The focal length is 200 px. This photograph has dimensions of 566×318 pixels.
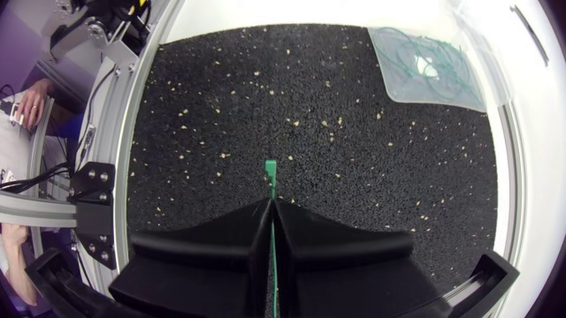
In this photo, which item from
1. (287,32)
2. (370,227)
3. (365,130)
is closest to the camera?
(370,227)

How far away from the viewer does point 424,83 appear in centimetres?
21.3

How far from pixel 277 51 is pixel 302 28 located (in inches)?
2.31

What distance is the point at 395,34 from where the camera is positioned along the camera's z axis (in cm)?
23.5

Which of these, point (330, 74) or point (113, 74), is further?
point (113, 74)

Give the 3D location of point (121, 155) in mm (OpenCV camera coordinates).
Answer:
(-220, 10, 228)

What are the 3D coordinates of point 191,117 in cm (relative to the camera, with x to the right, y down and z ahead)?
(-10.8, -4.0, 24.4)

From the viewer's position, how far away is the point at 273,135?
225mm

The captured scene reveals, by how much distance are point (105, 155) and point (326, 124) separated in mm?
320

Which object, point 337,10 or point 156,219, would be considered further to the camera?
point 337,10

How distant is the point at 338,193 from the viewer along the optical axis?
0.204 m

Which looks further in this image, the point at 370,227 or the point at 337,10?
the point at 337,10

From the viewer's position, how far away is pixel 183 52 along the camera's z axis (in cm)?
27.4

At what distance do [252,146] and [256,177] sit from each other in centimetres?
3.6

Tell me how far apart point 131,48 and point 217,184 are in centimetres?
27.6

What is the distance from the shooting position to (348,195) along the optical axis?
20.2cm

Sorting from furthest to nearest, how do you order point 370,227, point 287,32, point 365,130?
point 287,32
point 365,130
point 370,227

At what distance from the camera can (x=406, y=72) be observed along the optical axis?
22.0 centimetres

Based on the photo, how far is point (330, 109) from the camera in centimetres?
22.5

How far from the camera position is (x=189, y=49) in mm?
273

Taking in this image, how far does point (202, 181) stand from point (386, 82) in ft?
0.855

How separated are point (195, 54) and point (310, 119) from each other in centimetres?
20.4

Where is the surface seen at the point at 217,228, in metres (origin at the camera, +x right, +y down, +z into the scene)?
(-0.017, 0.023, 0.054)
